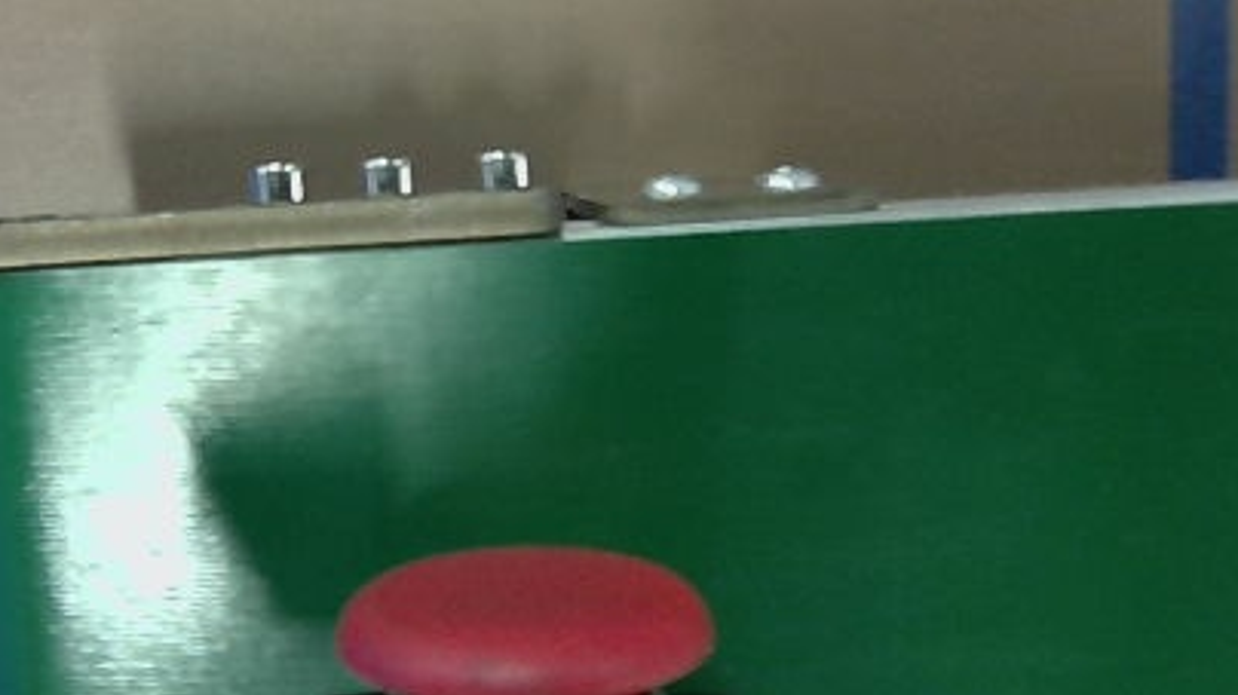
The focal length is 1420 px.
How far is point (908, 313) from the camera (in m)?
0.175
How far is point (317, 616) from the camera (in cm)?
18.0
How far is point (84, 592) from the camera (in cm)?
18.0
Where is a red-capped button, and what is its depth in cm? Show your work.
Pixel: (516, 647)
Opposite edges: (341, 647), (709, 647)
Size in the image = 709 - 341 = 368 px
Actual size ≈ 3.6 cm
Distance = focal length * actual size / size in the image = 1420 * 3.6 / 368 = 13.9 cm
